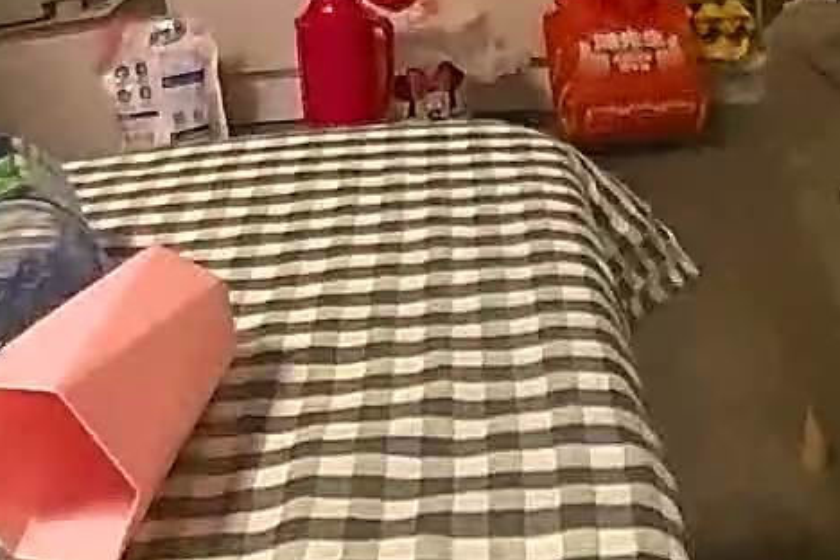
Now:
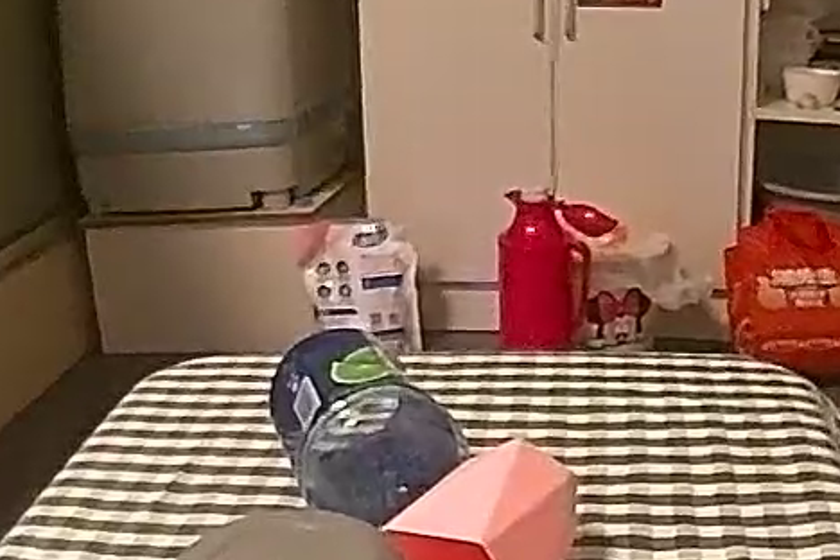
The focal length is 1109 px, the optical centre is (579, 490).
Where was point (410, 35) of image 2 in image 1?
out of view
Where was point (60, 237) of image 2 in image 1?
out of view
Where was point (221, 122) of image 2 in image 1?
out of view
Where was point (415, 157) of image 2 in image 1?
out of view
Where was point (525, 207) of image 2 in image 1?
out of view
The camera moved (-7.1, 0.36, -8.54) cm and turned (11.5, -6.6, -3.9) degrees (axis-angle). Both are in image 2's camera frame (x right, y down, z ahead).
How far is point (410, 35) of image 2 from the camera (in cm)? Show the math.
Same point in image 1: out of view, so can't triangulate
Depth ≈ 186.5 cm
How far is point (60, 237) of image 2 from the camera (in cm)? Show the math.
Same point in image 1: out of view, so can't triangulate
Depth ≈ 193.2 cm
